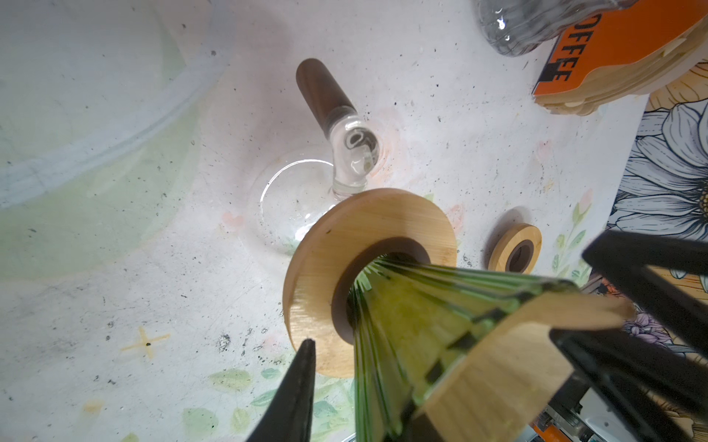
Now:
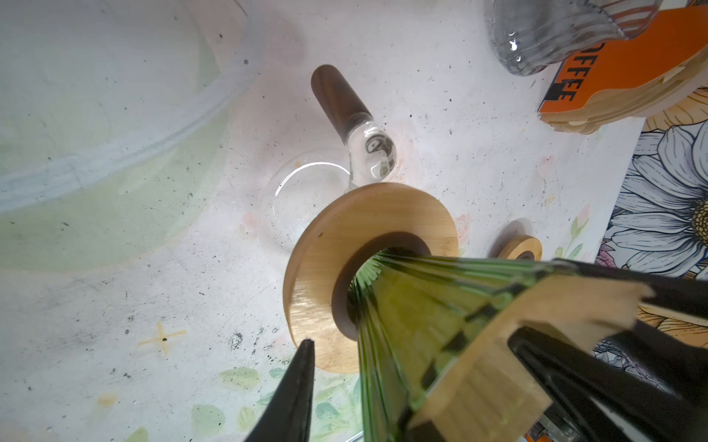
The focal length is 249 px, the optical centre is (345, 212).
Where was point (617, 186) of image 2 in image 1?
[620, 169]
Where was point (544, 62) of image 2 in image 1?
[534, 39]
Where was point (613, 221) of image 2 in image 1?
[617, 206]
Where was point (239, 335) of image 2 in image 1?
[227, 337]
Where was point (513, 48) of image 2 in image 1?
[501, 26]
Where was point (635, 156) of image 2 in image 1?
[638, 137]
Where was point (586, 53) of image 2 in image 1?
[582, 30]
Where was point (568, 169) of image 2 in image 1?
[567, 153]
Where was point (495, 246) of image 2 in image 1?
[493, 236]
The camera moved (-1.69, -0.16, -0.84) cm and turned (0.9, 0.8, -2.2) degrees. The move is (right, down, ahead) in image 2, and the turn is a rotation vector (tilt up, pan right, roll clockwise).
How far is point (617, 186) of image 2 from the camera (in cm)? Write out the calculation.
Match in image 1: (620, 169)
Lens distortion: small
With the camera's turn undone = (620, 169) rotated by (-0.9, -0.8, 2.2) degrees = (613, 184)
Shift in x = 613 - 617 = -4 px, too small to triangulate
Depth by eye: about 49.2 cm
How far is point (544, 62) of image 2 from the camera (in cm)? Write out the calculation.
Match in image 1: (534, 39)
Lens distortion: small, but non-square pixels can throw off triangulation
Depth by eye: about 24.4 cm
